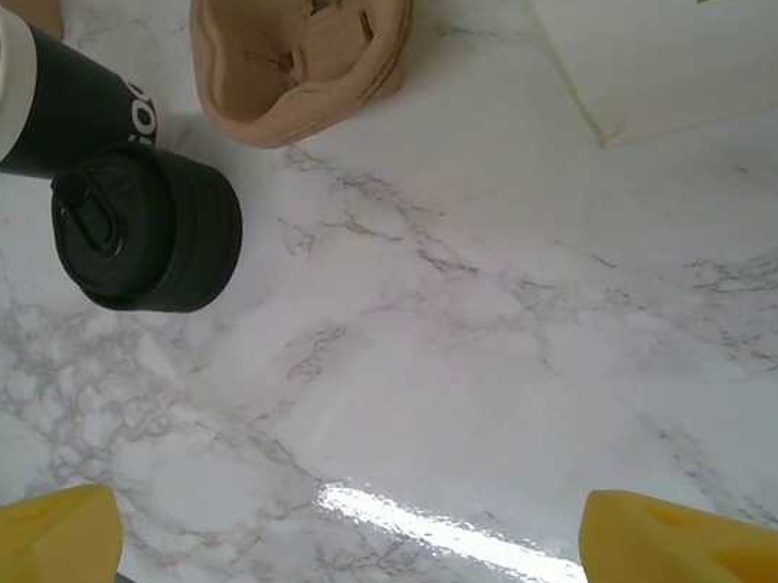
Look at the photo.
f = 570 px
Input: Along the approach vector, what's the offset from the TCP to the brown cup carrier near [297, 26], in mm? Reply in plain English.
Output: Along where the gripper points, the separation between its tips and the brown cup carrier near [297, 26] is 247 mm.
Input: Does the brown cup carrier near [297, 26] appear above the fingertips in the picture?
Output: Yes.
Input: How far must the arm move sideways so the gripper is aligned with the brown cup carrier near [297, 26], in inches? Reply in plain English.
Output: The arm's lateral step to align the jaws with the brown cup carrier near [297, 26] is 1.1 in to the left.
